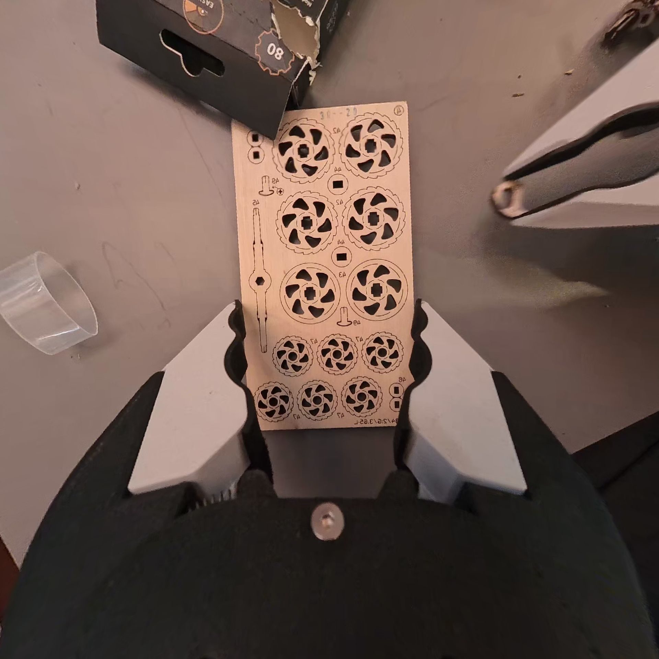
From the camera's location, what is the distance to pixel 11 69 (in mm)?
136

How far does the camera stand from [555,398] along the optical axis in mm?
172

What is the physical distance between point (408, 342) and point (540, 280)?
0.094 meters

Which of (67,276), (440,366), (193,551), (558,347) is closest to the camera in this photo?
(193,551)

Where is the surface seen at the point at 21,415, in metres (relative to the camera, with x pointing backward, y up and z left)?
(-0.143, -0.045, 0.159)

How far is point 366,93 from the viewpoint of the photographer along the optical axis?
0.152 meters

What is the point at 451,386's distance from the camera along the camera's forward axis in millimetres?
82

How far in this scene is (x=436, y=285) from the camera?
159 mm

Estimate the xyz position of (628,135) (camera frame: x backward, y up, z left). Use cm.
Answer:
(-14.1, 9.9, -15.3)

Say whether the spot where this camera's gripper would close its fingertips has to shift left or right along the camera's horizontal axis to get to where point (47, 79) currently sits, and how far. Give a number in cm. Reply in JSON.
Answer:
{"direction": "left", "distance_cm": 14.0}

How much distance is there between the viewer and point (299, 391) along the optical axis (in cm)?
15.3

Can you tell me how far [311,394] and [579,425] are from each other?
17.1 centimetres

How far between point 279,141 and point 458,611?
178 millimetres

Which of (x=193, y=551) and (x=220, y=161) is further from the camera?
(x=220, y=161)

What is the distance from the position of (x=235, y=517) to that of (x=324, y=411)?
10.6cm

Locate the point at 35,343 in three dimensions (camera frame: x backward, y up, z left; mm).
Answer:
(-126, -6, 134)

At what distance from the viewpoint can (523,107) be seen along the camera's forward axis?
0.530 ft

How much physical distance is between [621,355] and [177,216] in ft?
0.910

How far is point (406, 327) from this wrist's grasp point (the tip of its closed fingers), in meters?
0.044

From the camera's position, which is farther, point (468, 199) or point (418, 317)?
point (468, 199)

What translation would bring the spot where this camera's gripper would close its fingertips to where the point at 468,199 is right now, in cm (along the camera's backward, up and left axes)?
(-0.7, 5.9, -8.0)

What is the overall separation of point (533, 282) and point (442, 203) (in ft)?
0.242

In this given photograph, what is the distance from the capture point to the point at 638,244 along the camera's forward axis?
0.173 meters

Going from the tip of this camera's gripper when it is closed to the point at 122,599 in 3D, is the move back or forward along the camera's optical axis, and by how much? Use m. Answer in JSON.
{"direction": "back", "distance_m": 0.111}

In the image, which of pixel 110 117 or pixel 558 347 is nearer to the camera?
pixel 110 117

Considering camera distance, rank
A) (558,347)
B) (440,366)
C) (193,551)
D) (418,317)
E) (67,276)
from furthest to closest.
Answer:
(558,347) → (67,276) → (418,317) → (440,366) → (193,551)

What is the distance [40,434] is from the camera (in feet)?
0.474
